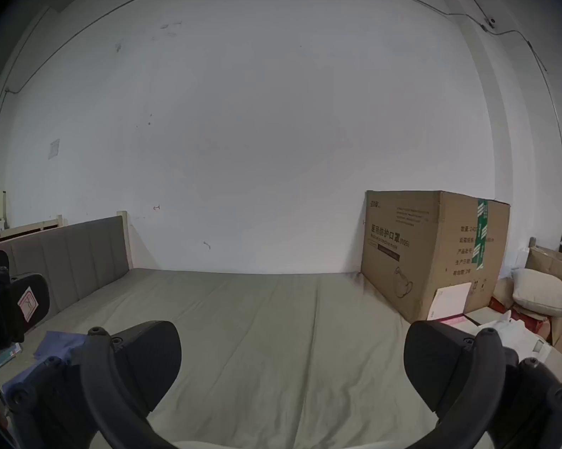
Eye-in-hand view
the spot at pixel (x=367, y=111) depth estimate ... 1001 millimetres
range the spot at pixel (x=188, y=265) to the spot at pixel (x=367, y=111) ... 1423 millimetres
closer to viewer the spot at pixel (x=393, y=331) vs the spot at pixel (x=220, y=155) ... the spot at pixel (x=393, y=331)
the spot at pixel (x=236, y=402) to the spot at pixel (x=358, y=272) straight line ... 998 millimetres
